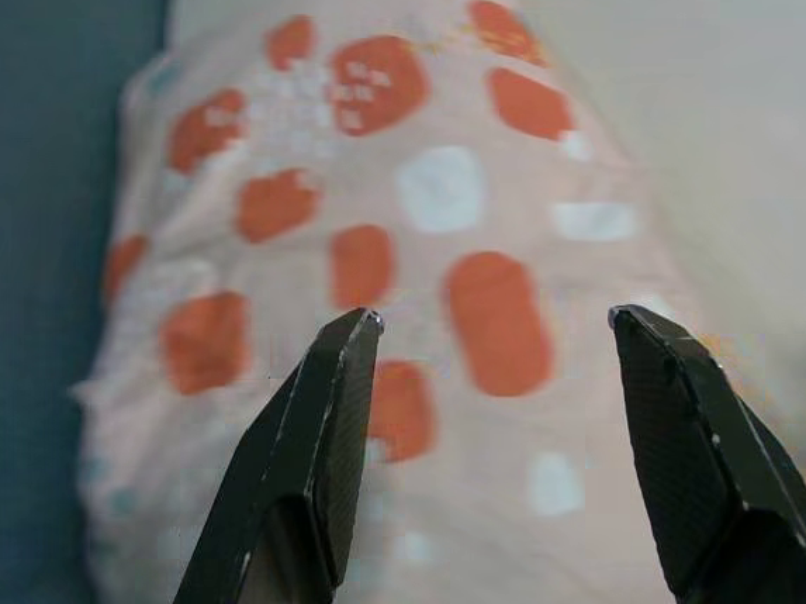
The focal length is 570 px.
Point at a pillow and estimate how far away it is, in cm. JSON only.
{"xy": [407, 238], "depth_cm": 29.2}
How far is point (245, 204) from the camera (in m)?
0.328
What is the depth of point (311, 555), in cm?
7.4
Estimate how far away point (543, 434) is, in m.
0.238
